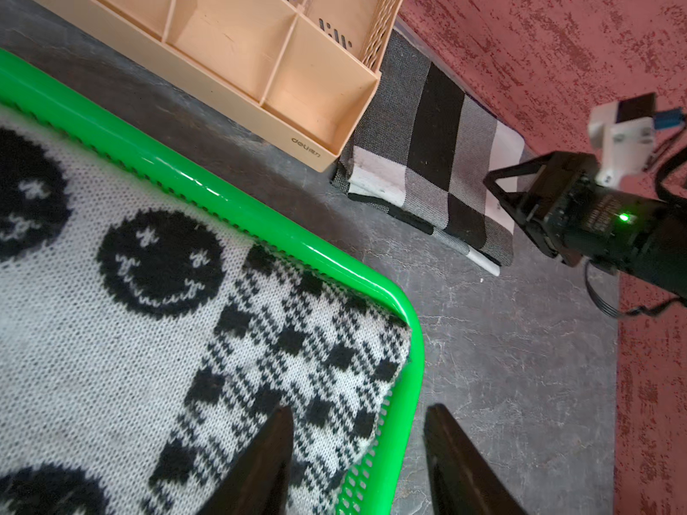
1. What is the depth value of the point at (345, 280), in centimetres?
Roughly 24 centimetres from the viewpoint.
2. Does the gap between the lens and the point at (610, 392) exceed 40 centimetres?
Yes
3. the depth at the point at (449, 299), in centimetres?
It's about 40 centimetres away.
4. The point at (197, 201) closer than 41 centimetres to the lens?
Yes
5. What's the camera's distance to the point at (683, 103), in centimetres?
Estimated at 41 centimetres.
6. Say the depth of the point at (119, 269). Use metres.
Maybe 0.17 metres.
